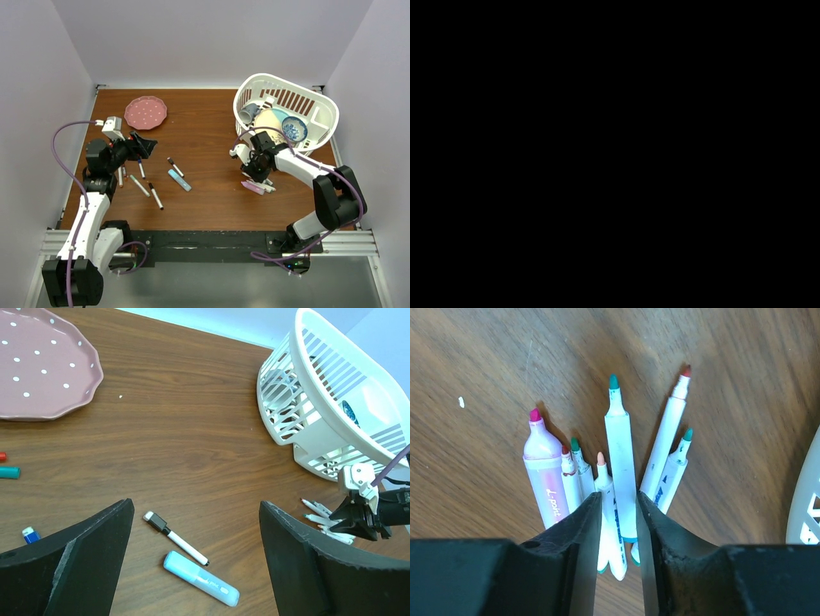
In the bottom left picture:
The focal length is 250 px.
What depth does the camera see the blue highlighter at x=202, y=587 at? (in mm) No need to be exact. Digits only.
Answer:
321
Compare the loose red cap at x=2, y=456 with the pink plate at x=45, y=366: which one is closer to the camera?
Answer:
loose red cap
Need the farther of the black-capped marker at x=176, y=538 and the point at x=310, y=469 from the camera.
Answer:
point at x=310, y=469
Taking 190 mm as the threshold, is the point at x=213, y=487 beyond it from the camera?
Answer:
Yes.
